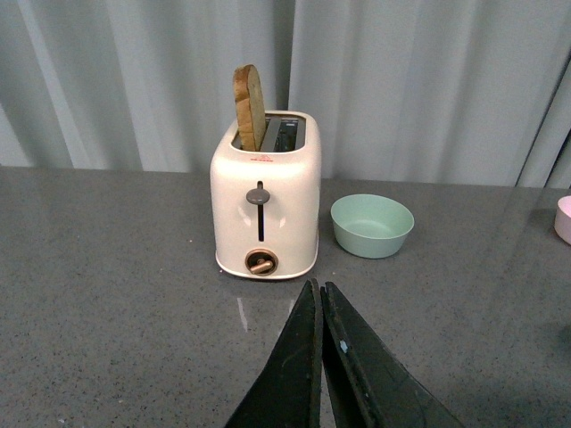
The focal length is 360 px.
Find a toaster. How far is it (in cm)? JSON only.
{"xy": [264, 191], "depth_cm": 36.6}
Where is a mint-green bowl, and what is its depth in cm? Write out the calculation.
Location: (373, 225)
Opposite edges: (334, 226), (412, 226)
Span in pixels = 412 − 334 = 78 px
Physical span ≈ 11.3 cm
Distance from the camera = focal length × physical span / span in pixels = 360 × 11.3 / 78 = 52.2 cm
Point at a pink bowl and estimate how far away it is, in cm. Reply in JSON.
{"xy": [564, 205], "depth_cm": 57.4}
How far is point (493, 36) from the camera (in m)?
0.56
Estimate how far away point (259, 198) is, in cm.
35.6
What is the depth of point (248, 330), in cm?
39.1
